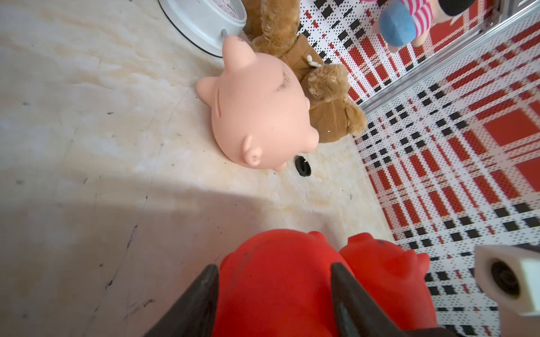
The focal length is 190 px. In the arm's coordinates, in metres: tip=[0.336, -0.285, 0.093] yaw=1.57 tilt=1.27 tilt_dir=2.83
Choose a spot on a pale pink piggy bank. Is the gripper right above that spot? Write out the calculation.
Pale pink piggy bank: at (263, 116)
Where the gripper would land: (271, 274)
Offset right in the image ≈ -0.008 m
Offset up in the image ≈ 0.112 m
Image right, in the arm's axes = (cos(yaw), sin(yaw)) = (cos(1.57), sin(1.57)) = (0.001, 1.000)
Image up, in the arm's axes = (-sin(yaw), cos(yaw)) = (-1.000, 0.001)
Move = offset right × image right + offset up × image up = -0.008 × (0.001, 1.000) + 0.112 × (-1.000, 0.001) = (-0.112, -0.008) m
Goal = tip + move = (0.336, -0.285) + (-0.112, -0.008) = (0.224, -0.293) m
Distance to move = √((-0.112)² + (-0.008)²) = 0.112 m
Lined up (within 0.02 m)? 0.112 ≥ 0.02, so no
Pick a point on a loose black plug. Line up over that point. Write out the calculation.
Loose black plug: at (303, 166)
Where the gripper would land: (271, 274)
Offset right in the image ≈ 0.144 m
Offset up in the image ≈ 0.186 m
Image right, in the arm's axes = (cos(yaw), sin(yaw)) = (cos(1.57), sin(1.57)) = (0.001, 1.000)
Image up, in the arm's axes = (-sin(yaw), cos(yaw)) = (-1.000, 0.001)
Move = offset right × image right + offset up × image up = 0.144 × (0.001, 1.000) + 0.186 × (-1.000, 0.001) = (-0.186, 0.144) m
Goal = tip + move = (0.336, -0.285) + (-0.186, 0.144) = (0.150, -0.141) m
Distance to move = √((-0.186)² + 0.144²) = 0.235 m
Already lined up (within 0.02 m)? 0.235 ≥ 0.02, so no
